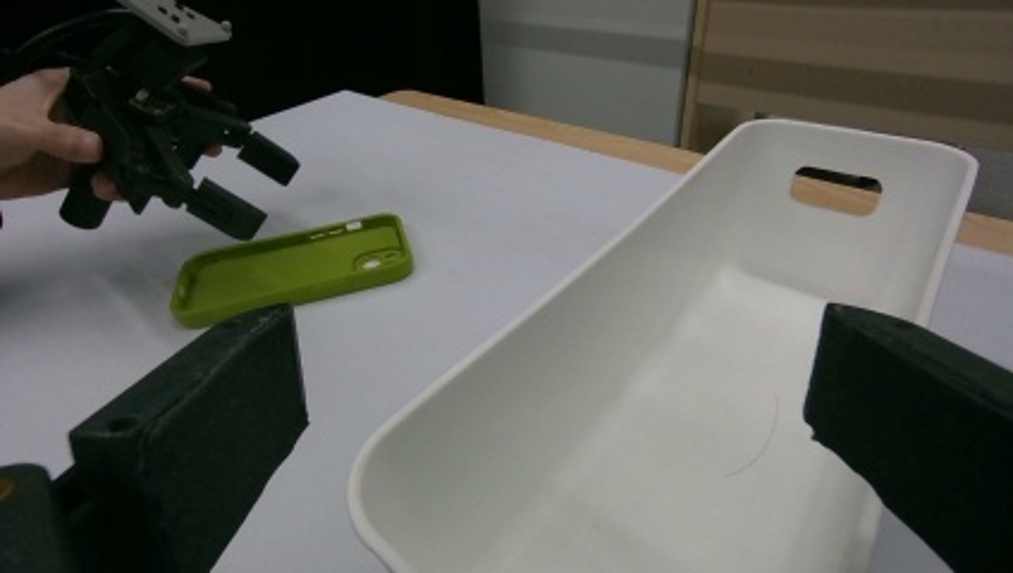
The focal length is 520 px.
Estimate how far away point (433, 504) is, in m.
0.152
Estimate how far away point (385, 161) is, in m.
0.508
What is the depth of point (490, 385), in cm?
15.4
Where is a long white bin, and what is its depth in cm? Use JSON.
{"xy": [605, 450], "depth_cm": 22.3}
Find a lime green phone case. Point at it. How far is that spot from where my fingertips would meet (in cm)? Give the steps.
Where the fingertips would meet: at (546, 316), depth: about 11.2 cm
Lime green phone case: at (318, 263), depth: about 36.1 cm
Ahead = object depth - fingertip depth = 36.1 - 11.2 = 24.9 cm
Right of the fingertips: about -13.9 cm
Down from the fingertips: about -2.2 cm
Total distance = sqrt(ahead^2 + right^2 + down^2) = sqrt(24.9^2 + (-13.9)^2 + (-2.2)^2) = 28.6 cm
